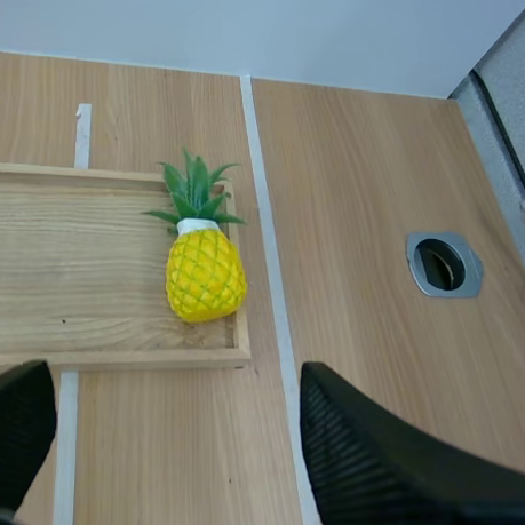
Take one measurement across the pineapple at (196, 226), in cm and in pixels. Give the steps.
Physical size ≈ 12.9 cm
Opposite edges: (184, 151), (211, 319)
Size in the image = √((211 - 184)² + (319 - 151)²) = 170 px
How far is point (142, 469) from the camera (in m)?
0.299
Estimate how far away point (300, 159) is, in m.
0.447
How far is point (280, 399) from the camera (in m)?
0.340
